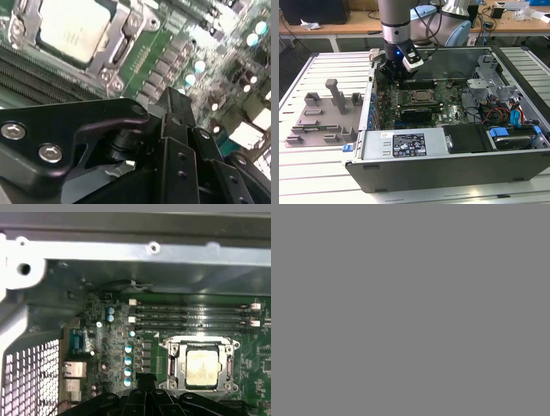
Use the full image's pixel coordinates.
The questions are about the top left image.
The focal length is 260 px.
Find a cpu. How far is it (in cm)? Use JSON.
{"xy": [72, 17], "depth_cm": 17.9}
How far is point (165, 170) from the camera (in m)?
0.08
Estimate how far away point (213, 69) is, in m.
0.21
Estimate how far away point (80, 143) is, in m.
0.09
